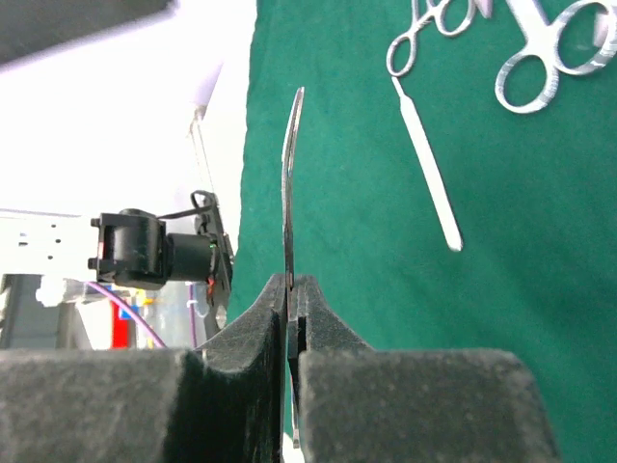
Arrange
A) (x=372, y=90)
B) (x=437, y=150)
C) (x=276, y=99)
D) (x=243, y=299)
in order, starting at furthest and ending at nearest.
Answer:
(x=243, y=299) → (x=276, y=99) → (x=372, y=90) → (x=437, y=150)

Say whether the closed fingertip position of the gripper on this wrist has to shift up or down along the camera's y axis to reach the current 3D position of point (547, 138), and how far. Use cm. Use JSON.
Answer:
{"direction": "up", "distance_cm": 6.2}

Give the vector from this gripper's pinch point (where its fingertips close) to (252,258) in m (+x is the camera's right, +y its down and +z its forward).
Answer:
(-0.057, 0.010, 0.266)

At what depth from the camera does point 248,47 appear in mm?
488

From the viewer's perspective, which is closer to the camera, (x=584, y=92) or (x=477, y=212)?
(x=584, y=92)

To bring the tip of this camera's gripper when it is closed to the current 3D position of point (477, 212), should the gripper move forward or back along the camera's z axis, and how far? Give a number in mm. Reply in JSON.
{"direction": "forward", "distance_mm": 52}

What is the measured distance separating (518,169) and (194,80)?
56.1cm

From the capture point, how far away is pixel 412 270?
235 mm

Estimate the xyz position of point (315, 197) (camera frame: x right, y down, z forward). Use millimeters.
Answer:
(5, -31, 326)

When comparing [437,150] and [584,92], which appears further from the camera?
[437,150]

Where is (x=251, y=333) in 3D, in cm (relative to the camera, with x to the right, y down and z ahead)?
(-1.3, 2.3, 8.6)

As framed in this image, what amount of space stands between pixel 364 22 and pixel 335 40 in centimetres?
3.5

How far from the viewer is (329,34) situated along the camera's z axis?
12.86 inches

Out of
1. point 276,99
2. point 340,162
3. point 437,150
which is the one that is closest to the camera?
point 437,150

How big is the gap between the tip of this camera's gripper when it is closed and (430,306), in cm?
10.8

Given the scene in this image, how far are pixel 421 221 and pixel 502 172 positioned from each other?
55 mm

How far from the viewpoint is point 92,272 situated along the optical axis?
1.344 feet

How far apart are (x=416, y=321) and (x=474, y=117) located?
0.399 ft

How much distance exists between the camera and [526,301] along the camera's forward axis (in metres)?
0.177

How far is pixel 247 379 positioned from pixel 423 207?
0.204 metres

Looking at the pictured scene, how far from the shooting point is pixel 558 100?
0.171 metres

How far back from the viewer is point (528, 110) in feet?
0.597

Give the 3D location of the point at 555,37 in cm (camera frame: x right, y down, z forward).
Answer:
(11.4, -9.1, 17.3)

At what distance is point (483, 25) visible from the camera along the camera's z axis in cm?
20.6

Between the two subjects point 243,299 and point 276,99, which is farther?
point 243,299

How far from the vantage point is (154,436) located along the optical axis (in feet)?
0.097

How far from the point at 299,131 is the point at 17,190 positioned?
608 millimetres
